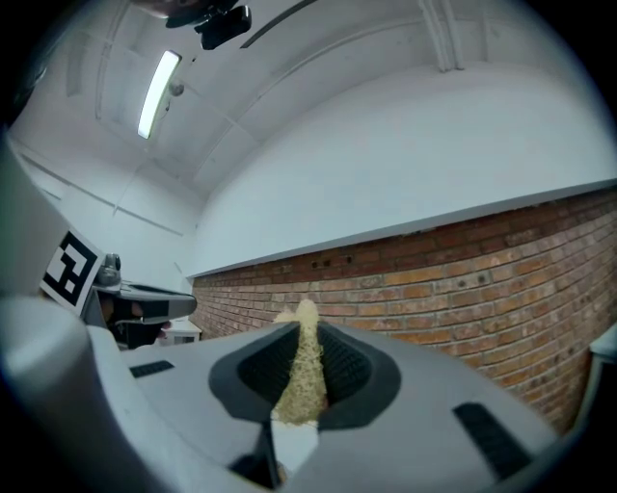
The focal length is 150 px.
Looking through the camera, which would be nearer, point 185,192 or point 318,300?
point 318,300

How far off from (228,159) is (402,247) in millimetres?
2445

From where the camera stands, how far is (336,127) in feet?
2.775

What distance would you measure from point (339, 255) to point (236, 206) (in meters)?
1.154

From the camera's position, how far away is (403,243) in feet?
1.816

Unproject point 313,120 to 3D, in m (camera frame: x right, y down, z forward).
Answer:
(0.037, -1.171, 1.082)

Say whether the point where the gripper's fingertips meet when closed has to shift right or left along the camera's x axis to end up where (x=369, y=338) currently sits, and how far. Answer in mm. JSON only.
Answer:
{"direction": "right", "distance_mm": 43}

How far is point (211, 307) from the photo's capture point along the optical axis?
1.303 meters

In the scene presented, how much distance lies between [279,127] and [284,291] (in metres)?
1.851

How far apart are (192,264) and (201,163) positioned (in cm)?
160.2

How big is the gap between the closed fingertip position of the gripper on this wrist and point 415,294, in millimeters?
557

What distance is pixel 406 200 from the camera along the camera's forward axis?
463 mm

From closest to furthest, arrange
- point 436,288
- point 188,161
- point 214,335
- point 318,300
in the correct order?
point 436,288 → point 318,300 → point 214,335 → point 188,161

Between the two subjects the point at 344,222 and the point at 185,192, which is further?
the point at 185,192

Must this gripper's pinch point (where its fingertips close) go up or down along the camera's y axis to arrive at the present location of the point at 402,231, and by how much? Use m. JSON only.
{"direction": "up", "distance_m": 0.119}

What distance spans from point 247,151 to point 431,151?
83.29 inches

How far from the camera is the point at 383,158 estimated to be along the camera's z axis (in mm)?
569

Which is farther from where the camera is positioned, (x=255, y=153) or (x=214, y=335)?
(x=255, y=153)

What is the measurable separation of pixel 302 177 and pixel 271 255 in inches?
20.13

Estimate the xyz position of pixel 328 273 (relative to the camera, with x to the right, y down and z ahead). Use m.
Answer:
(0.091, 0.124, 0.708)

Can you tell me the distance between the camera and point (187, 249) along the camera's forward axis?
203.1 cm

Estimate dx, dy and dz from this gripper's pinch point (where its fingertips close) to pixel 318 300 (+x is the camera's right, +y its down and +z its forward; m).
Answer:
(0.050, 0.202, 0.582)

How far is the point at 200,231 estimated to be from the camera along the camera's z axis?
6.470ft

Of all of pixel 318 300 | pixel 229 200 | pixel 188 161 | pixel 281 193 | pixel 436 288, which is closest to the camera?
pixel 436 288

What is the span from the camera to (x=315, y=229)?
65.8cm

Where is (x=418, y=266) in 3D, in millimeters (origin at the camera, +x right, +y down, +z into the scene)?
(427, 69, 493)

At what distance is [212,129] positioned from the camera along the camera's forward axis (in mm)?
1388
